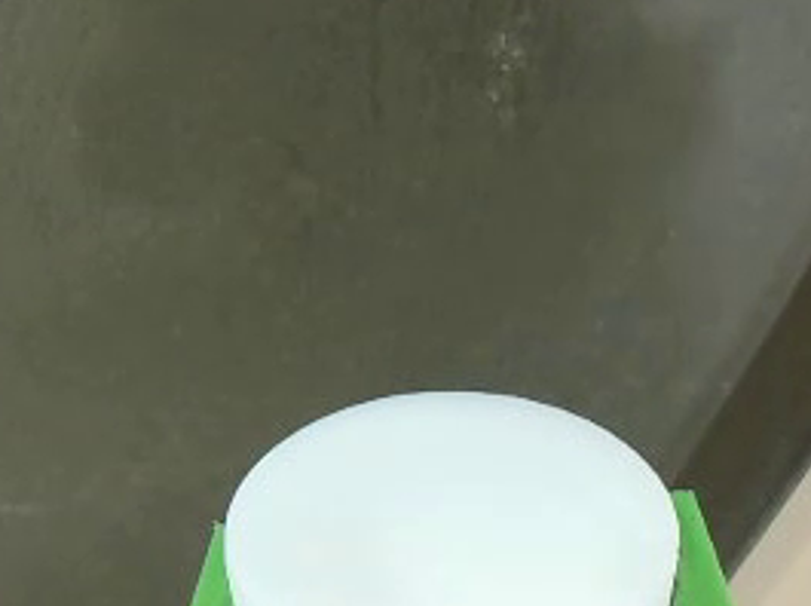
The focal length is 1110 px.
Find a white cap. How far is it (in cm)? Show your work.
Position in the image: (448, 558)
Edge pixels: (231, 581), (671, 581)
Apparent size = 671 - 231 = 440 px
Physical size ≈ 4.8 cm
Distance from the camera = focal length × physical size / apparent size = 1110 × 4.8 / 440 = 12.1 cm
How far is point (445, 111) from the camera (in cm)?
25.8
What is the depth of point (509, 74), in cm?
25.4
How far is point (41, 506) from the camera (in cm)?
30.9
